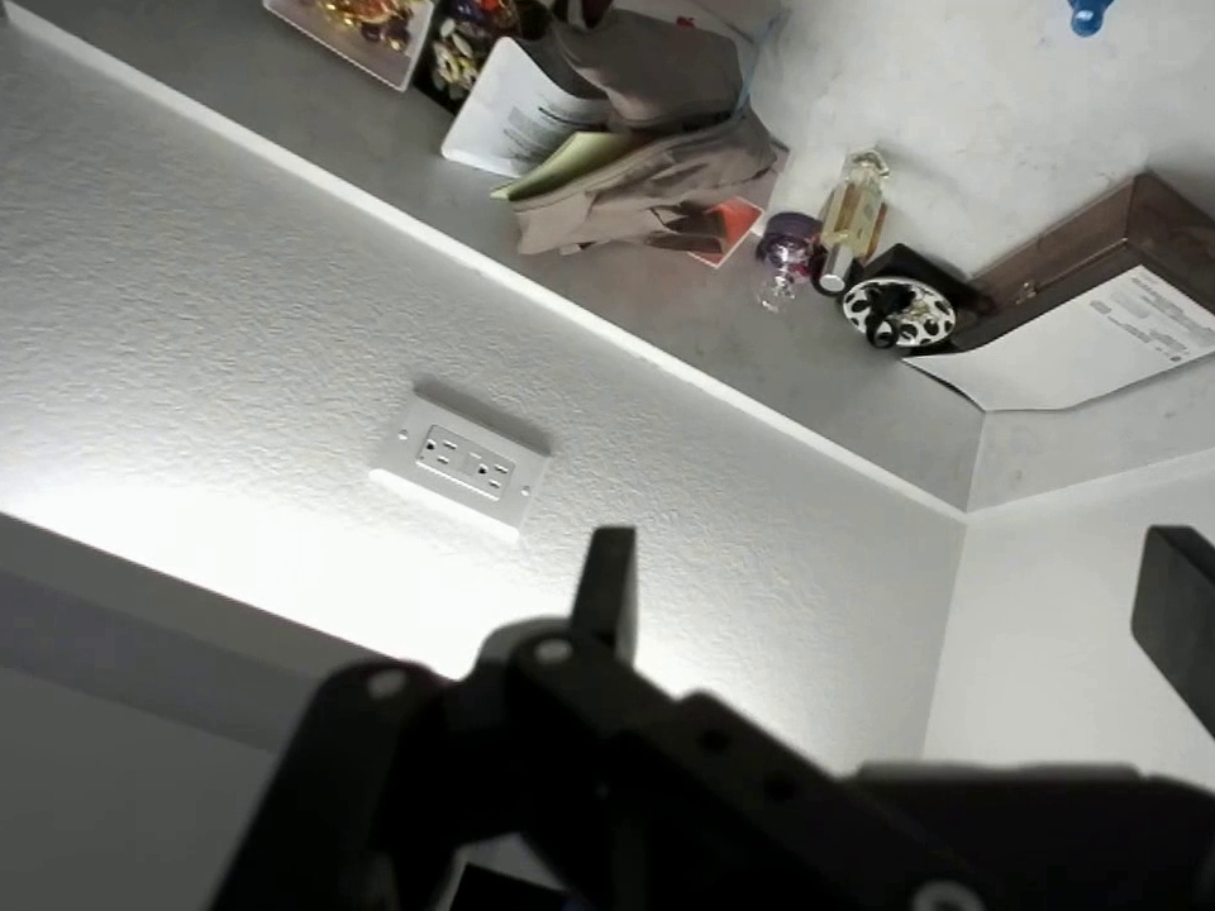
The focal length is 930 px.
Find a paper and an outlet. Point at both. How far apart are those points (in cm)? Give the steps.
Paper: at (519, 118), depth ≈ 65.1 cm
Outlet: at (457, 459), depth ≈ 68.5 cm
Difference in the image plane ≈ 24.5 cm
Depth difference = 68.5 - 65.1 = 3.4 cm
Total distance = √(difference in the image plane² + depth difference²) = √(24.5² + 3.4²) = 24.7 cm
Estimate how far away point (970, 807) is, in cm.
9.1
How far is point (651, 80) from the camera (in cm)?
56.3
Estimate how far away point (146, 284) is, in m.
0.615
